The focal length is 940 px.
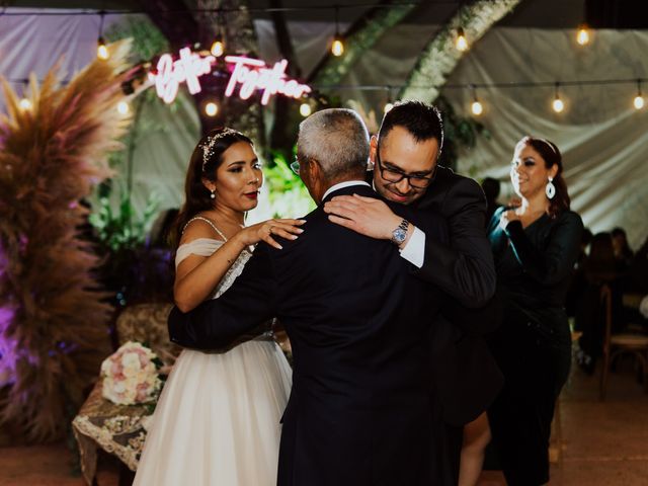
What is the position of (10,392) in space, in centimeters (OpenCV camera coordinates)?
(-200, 95, 599)

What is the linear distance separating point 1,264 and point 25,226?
0.28 meters

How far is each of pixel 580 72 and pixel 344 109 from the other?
9.02m

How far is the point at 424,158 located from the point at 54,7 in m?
9.36

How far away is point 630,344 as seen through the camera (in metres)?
7.93

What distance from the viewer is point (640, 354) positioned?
317 inches

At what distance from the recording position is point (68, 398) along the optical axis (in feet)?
19.7

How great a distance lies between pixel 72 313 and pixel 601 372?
4.23m

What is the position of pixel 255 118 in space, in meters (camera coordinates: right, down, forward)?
(-0.65, -1.18, 8.95)

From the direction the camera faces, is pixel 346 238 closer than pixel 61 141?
Yes

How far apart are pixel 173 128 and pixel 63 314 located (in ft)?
17.3

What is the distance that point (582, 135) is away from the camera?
11.0 metres

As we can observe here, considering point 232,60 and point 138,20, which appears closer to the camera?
point 232,60

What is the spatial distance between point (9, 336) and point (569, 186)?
24.1 feet

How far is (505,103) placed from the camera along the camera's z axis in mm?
11000

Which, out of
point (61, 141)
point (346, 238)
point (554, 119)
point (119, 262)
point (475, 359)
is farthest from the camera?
point (554, 119)

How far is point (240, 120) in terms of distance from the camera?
888 centimetres

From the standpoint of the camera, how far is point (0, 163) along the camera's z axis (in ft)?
19.1

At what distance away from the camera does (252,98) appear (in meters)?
8.90

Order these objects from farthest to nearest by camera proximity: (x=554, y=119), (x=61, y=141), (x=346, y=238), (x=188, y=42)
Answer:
1. (x=554, y=119)
2. (x=188, y=42)
3. (x=61, y=141)
4. (x=346, y=238)

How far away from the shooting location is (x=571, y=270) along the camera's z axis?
4223mm

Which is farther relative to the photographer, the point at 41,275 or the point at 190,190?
the point at 41,275

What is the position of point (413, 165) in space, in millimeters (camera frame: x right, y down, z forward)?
(242, -209, 2533)
